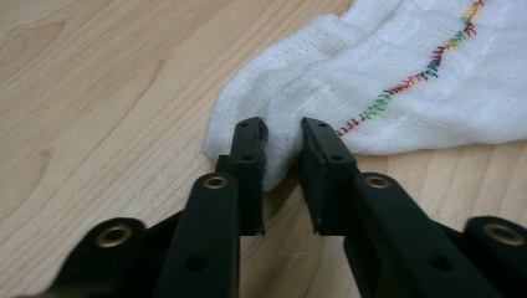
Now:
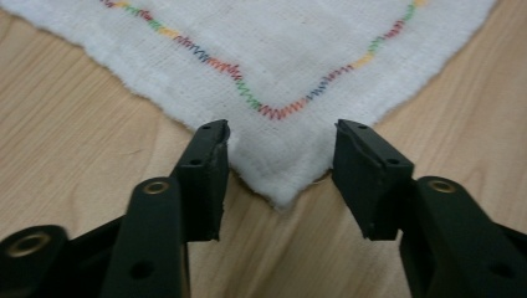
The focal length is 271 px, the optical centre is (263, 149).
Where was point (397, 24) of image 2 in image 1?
out of view
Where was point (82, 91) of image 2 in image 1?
hidden
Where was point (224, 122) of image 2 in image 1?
on the gripper
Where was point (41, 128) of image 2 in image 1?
hidden
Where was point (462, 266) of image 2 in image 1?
on the gripper
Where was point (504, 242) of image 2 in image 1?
on the gripper
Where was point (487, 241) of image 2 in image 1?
on the gripper
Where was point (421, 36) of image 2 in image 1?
out of view
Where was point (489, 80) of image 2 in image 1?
out of view
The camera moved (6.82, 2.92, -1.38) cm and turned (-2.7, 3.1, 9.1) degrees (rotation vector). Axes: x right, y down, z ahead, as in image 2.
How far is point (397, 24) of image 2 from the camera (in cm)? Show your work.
Match in image 1: out of view, so can't triangulate
Estimated depth ≈ 13.2 cm
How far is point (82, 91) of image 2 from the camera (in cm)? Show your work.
Match in image 1: hidden, so can't triangulate
Estimated depth ≈ 12.5 cm
